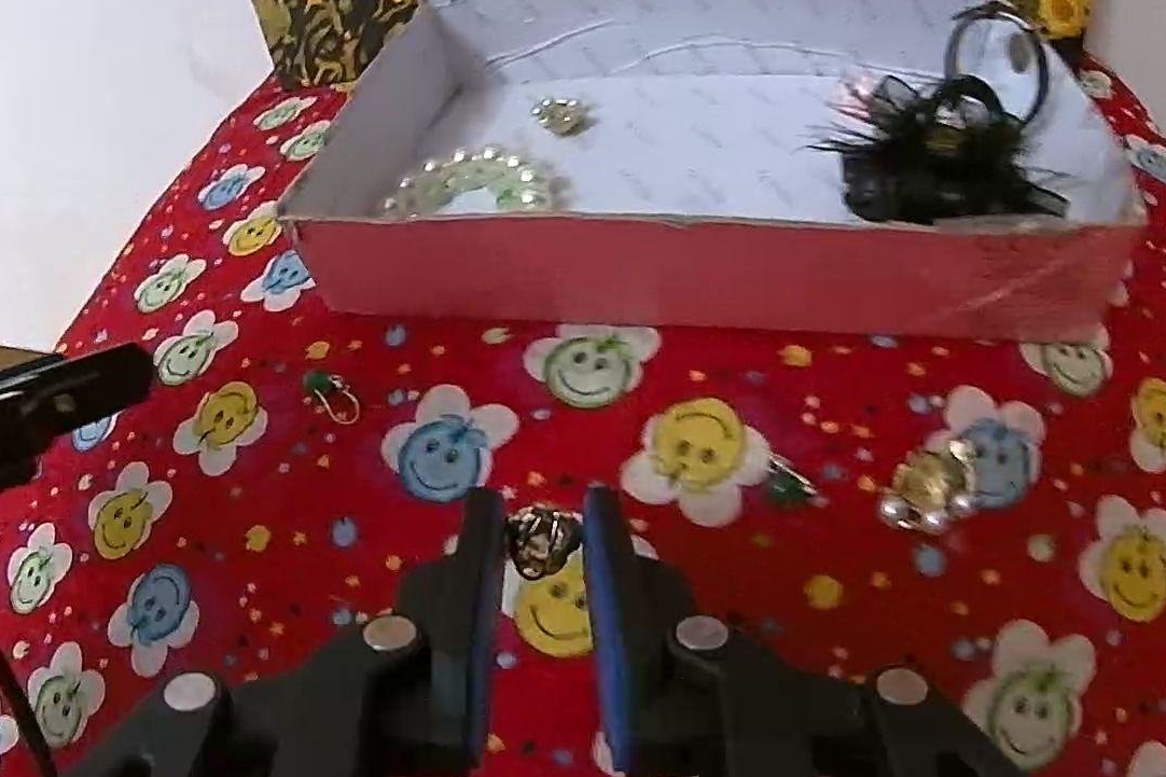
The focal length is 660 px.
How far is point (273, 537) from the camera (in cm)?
18.3
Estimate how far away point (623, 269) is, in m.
0.183
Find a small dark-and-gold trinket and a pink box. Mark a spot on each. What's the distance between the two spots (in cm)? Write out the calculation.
Small dark-and-gold trinket: at (540, 540), depth ≈ 11.9 cm
Pink box: at (710, 274), depth ≈ 17.6 cm
Offset in the image plane ≈ 7.2 cm
Depth offset = 17.6 − 11.9 = 5.7 cm
Straight-line distance = √(offset in the image plane² + depth offset²) = √(7.2² + 5.7²) = 9.2 cm
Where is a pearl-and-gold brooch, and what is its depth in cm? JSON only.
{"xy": [931, 484], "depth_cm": 15.2}
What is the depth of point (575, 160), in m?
0.264
